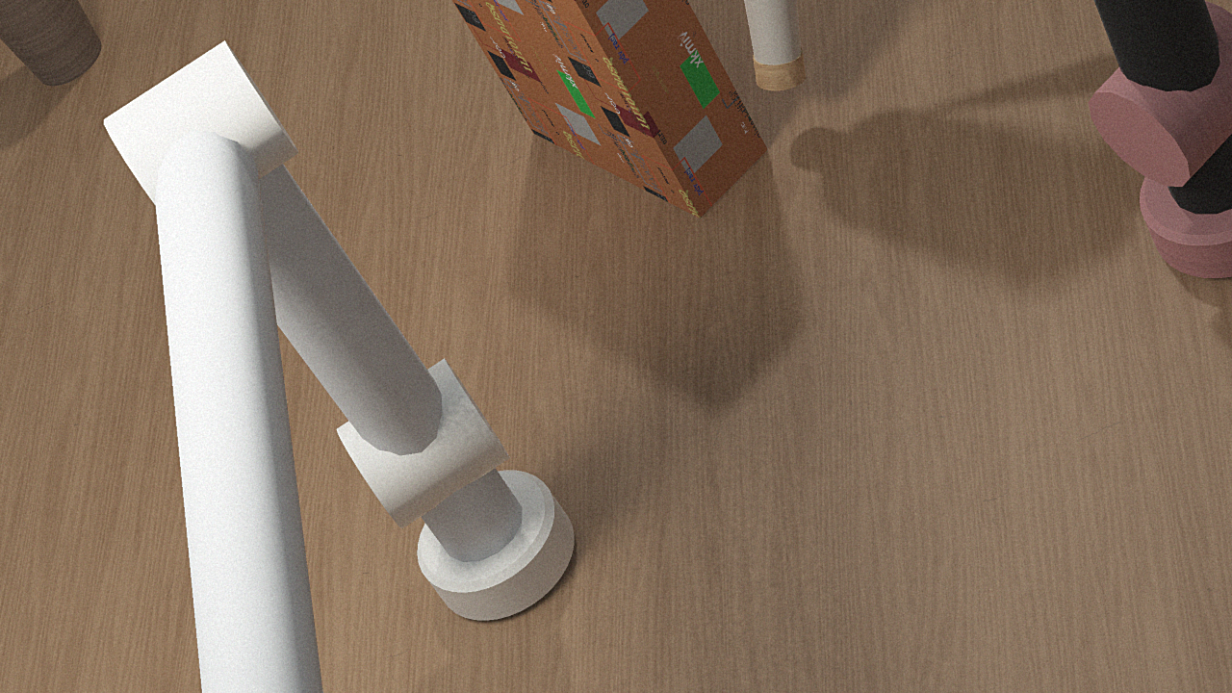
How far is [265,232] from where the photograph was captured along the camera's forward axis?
1467 mm

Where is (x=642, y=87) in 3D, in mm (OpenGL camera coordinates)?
(15, 151, -1816)

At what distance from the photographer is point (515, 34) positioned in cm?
188.0

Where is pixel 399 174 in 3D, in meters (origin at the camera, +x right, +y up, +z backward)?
(-0.141, 0.112, -2.031)

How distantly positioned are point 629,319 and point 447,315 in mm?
132

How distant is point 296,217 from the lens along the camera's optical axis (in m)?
1.536

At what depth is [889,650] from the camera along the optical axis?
161.0 centimetres

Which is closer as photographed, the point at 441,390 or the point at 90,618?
the point at 441,390

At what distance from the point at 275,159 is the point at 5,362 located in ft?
2.079

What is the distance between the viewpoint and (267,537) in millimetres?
1323

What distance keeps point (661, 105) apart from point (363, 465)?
313mm

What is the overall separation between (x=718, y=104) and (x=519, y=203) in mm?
169

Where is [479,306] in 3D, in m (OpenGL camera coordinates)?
(-0.084, 0.025, -1.915)

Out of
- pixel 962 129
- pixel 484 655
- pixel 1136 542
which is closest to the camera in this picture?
pixel 1136 542

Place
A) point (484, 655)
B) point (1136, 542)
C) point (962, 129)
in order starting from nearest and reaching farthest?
point (1136, 542) → point (484, 655) → point (962, 129)

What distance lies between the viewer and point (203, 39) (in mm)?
2223

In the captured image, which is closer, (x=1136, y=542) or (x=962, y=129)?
(x=1136, y=542)

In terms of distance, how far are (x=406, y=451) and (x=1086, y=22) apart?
1.664 ft

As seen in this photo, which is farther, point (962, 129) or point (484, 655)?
point (962, 129)

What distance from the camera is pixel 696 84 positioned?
1.842 m

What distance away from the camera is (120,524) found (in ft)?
6.297

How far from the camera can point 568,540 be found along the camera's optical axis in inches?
68.48

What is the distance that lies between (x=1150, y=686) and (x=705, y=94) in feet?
1.630
